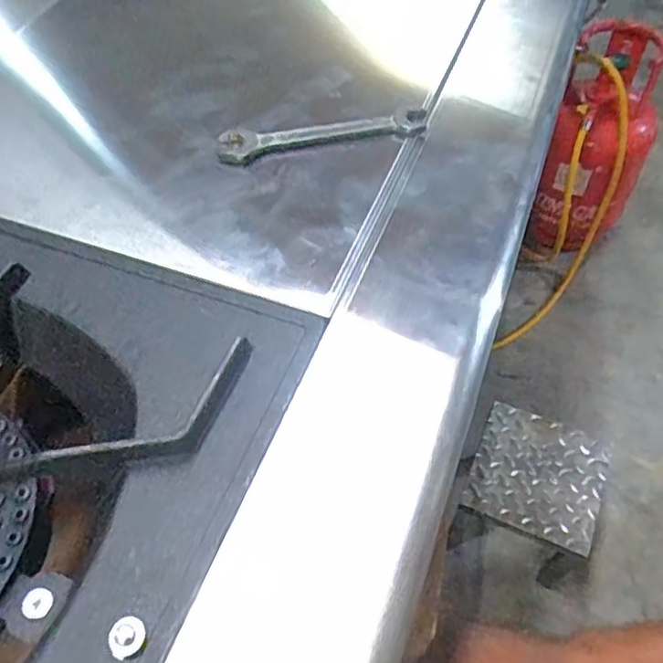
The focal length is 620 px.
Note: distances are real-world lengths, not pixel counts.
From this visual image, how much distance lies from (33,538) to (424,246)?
0.735 feet

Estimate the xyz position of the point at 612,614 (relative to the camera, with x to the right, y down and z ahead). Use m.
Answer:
(0.569, 0.573, 1.253)

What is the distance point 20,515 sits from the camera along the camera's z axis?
26.6 centimetres

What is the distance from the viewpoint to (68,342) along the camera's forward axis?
0.941ft

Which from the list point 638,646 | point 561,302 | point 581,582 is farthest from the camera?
point 561,302

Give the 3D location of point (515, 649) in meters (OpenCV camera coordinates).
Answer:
(0.106, 0.184, 0.357)

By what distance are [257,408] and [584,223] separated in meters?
1.688

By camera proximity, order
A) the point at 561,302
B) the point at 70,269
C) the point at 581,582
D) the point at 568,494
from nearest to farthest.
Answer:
the point at 70,269 < the point at 568,494 < the point at 581,582 < the point at 561,302

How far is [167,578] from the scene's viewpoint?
0.219 meters

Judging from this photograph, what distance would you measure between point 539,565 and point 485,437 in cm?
32.5

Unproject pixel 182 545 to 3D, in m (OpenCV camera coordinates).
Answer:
(-0.054, 0.078, 0.225)

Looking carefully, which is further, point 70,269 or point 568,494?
point 568,494

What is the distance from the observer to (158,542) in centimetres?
22.5

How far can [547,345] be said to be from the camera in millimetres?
1629

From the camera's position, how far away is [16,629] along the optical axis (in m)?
0.242

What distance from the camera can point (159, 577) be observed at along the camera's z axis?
0.720 ft

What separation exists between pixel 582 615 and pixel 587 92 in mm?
1141

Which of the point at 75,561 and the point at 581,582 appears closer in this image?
the point at 75,561

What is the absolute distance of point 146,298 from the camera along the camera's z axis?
11.57 inches

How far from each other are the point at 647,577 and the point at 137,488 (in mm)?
1380

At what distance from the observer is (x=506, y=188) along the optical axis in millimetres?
336

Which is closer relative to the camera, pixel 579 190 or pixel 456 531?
pixel 456 531

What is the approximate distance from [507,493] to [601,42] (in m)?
1.037
